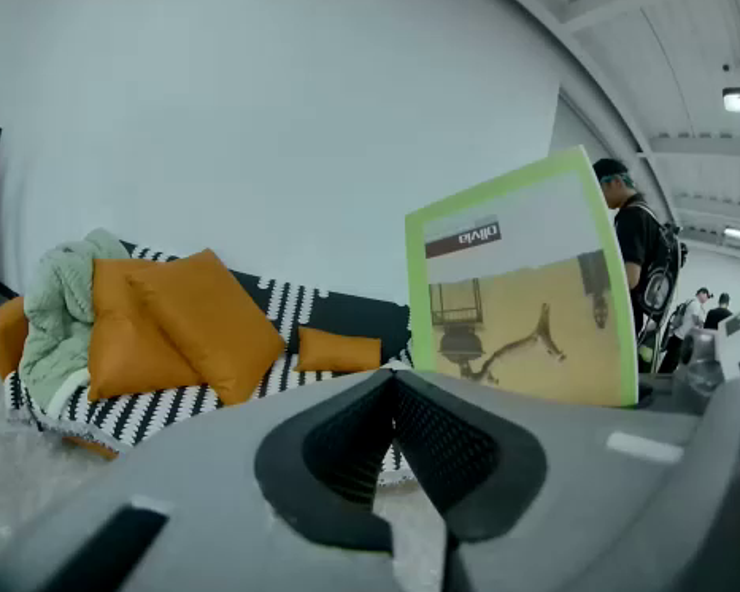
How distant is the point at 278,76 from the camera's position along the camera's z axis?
750 mm

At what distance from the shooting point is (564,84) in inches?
45.01

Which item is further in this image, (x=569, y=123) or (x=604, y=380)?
(x=569, y=123)

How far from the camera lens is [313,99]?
2.707 ft

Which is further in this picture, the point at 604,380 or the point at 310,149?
the point at 310,149

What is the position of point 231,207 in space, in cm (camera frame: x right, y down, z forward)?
(-59.3, -35.4, 89.8)

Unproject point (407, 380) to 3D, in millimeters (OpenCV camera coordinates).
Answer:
(15, 36, 100)

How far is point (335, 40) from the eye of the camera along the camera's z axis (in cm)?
73.2

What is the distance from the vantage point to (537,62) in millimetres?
970

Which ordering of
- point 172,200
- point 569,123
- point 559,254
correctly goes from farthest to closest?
1. point 569,123
2. point 172,200
3. point 559,254

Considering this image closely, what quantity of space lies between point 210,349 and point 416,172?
3.663ft

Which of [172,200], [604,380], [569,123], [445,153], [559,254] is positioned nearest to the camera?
[604,380]

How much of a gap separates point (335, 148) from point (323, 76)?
1.147ft

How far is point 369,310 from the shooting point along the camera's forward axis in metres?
1.174

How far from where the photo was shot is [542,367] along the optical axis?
12.9cm

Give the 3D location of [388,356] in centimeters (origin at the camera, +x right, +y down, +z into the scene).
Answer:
(9.0, 30.9, 122.0)

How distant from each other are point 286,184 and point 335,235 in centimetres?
31.0

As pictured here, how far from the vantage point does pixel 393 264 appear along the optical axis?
117.8cm

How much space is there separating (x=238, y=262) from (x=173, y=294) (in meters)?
0.376

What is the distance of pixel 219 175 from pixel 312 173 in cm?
39.4

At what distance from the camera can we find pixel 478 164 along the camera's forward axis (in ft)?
3.681

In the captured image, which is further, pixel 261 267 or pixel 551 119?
pixel 551 119

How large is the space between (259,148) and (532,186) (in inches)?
41.92
